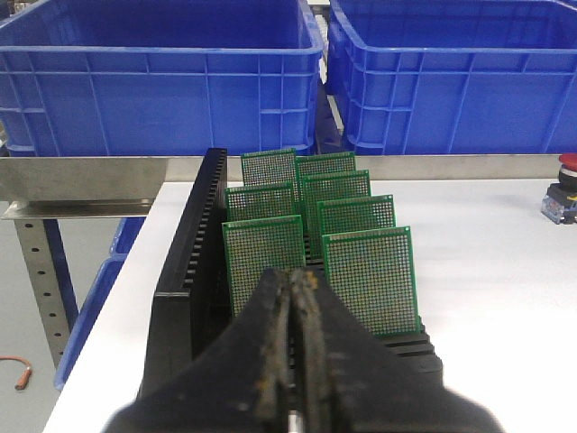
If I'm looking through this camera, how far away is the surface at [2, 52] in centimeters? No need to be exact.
The camera is 51 cm from the surface at [2, 52].

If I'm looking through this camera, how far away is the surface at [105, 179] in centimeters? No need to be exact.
The camera is 61 cm from the surface at [105, 179].

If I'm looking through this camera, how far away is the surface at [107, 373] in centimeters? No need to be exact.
The camera is 32 cm from the surface at [107, 373].

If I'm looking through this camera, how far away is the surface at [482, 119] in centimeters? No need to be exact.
The camera is 60 cm from the surface at [482, 119].

